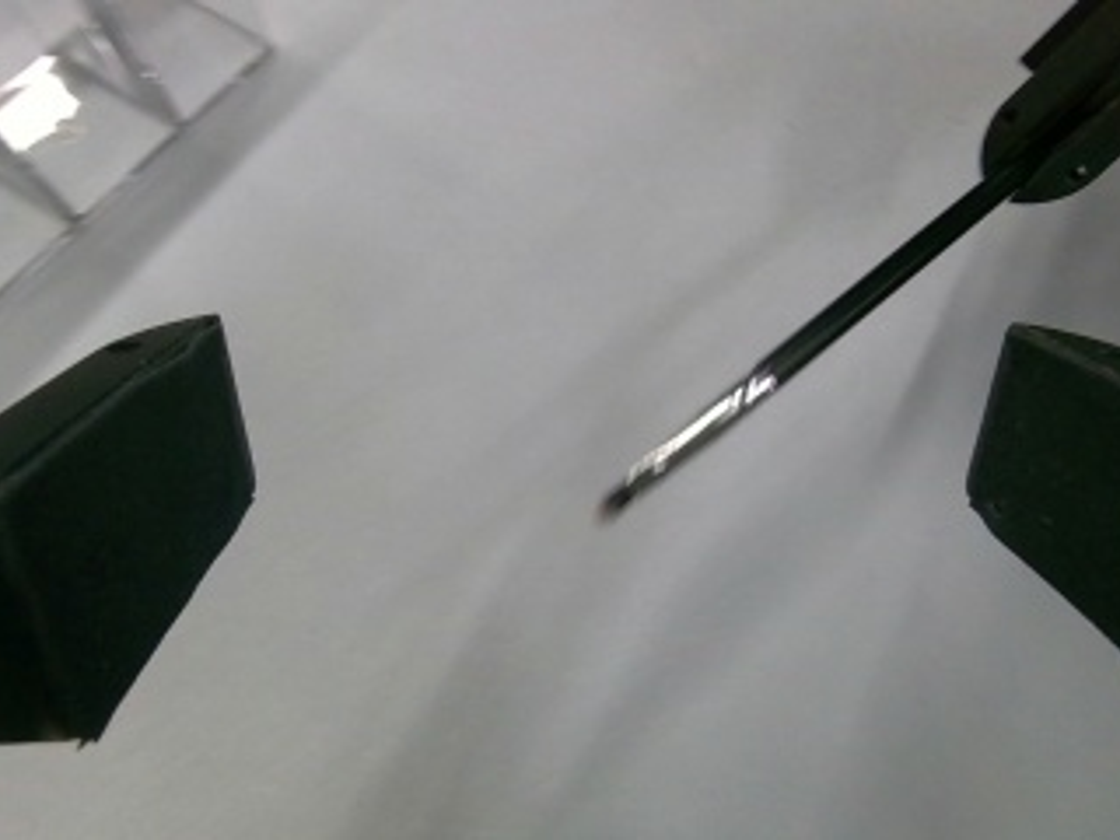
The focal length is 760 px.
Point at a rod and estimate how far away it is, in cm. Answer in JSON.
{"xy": [733, 407], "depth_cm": 19.1}
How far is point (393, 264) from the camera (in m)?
0.211
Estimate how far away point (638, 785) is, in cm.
16.1
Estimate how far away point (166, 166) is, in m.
0.223
